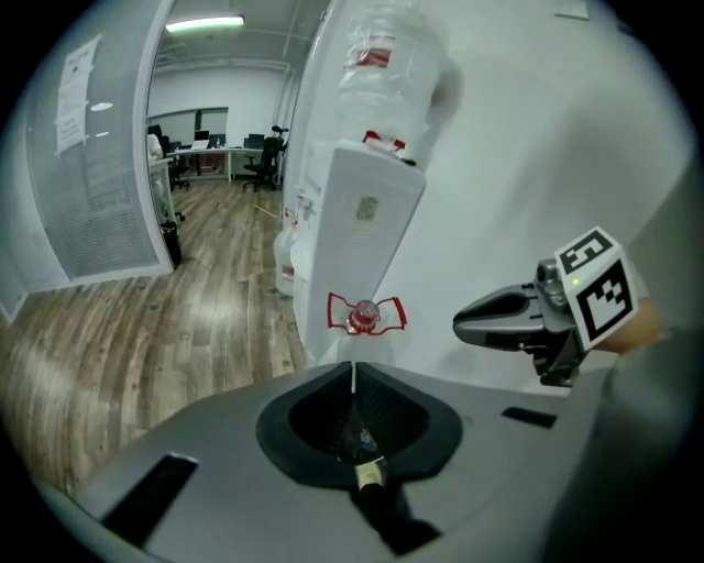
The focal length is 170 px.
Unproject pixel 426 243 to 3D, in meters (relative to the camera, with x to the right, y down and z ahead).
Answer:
(0.214, -0.108, 0.447)

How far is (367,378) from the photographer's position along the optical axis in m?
0.089

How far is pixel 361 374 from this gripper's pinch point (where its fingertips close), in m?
0.016

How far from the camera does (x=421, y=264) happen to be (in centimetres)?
46.9

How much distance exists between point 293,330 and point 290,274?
1.021 feet

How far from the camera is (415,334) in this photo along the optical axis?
1.675 ft

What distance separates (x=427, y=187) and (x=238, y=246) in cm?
151.1

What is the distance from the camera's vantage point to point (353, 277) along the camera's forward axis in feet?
1.843

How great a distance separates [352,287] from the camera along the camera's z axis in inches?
23.44

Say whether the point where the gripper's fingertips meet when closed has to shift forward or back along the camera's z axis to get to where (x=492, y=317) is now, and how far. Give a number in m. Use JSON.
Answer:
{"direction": "forward", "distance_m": 0.039}

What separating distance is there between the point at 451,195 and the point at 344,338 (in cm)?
45.4

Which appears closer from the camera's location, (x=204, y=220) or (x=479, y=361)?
(x=479, y=361)

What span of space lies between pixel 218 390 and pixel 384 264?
0.868m

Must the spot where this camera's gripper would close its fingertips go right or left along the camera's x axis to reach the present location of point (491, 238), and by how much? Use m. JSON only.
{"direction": "right", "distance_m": 0.292}

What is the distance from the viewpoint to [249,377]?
2.014 ft

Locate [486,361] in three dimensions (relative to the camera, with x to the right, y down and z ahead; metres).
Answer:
(0.320, 0.190, 0.307)

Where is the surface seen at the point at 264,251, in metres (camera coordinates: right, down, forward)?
(-0.755, -0.261, 1.341)

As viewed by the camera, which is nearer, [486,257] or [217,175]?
[486,257]

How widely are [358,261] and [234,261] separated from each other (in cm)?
113.8

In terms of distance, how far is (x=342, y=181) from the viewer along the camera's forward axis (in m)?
0.332

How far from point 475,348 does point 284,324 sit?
34.20 inches

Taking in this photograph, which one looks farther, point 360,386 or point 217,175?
point 217,175

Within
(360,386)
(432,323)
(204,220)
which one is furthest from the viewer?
(204,220)

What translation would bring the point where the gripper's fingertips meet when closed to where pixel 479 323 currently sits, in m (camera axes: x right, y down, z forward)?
(0.133, -0.006, 0.045)

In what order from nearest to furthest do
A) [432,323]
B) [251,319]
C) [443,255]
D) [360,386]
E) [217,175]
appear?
1. [360,386]
2. [443,255]
3. [432,323]
4. [251,319]
5. [217,175]

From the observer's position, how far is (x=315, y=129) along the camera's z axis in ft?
2.199

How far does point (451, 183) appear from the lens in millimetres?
348
